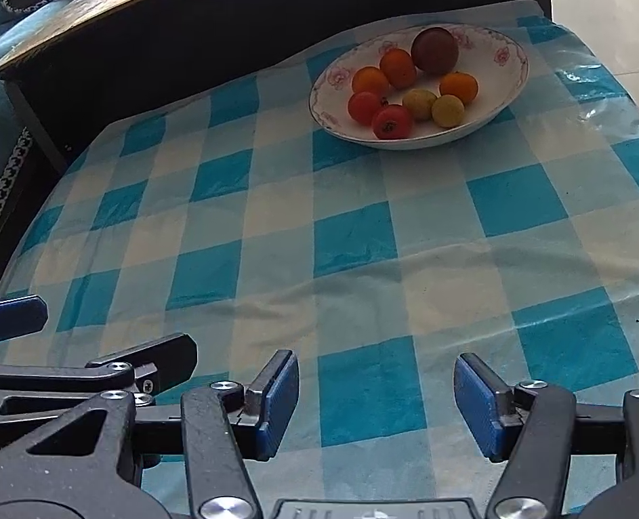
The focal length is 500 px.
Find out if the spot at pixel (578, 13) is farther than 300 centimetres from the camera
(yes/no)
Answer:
no
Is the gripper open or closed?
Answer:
It is open.
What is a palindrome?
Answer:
A palindrome is a word or phrase that reads the same forwards and backwards.
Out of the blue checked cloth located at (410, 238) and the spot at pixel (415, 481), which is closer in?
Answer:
Comparing the blue checked cloth located at (410, 238) and the spot at pixel (415, 481), the smaller distance from the camera belongs to the spot at pixel (415, 481).
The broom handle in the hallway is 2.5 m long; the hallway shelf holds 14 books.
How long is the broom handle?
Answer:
The broom handle is 2.5 m long.
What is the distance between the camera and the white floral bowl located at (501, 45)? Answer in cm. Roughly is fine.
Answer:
As far as I can tell, the white floral bowl located at (501, 45) is 38 centimetres from the camera.
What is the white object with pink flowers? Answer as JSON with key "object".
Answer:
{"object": "bowl"}
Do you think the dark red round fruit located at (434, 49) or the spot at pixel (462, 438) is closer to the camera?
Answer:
Between the spot at pixel (462, 438) and the dark red round fruit located at (434, 49), the nearer to the camera turns out to be the spot at pixel (462, 438).
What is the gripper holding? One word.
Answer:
Nothing
